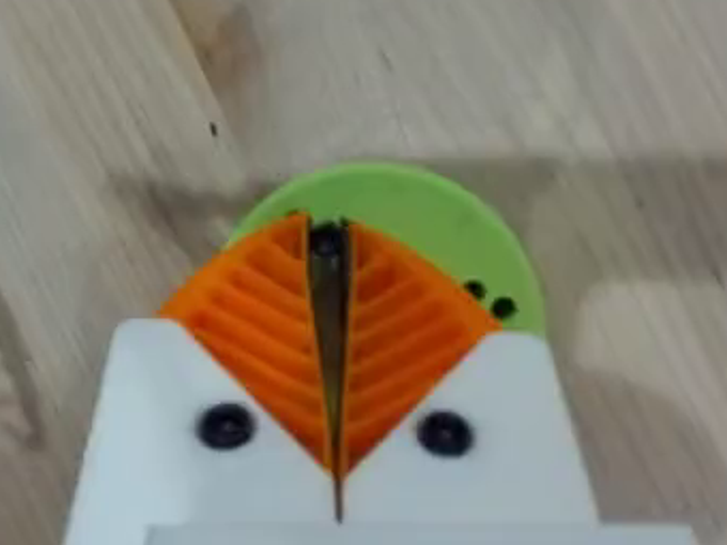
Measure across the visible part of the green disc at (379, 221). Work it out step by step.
Physical span ≈ 6.8 cm
Edges: (276, 189), (533, 270)
Span in pixels = √((533 - 276)² + (270 - 189)²) = 269 px
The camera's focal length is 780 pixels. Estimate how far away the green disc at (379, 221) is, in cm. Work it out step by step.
Depth = focal length × physical span / span in pixels = 780 × 6.8 / 269 = 19.7 cm
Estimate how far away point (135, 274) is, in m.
0.225
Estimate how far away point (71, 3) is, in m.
0.227
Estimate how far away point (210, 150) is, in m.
0.223
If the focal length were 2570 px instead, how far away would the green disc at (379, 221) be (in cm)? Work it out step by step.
Depth = focal length × physical span / span in pixels = 2570 × 6.8 / 269 = 65.0 cm
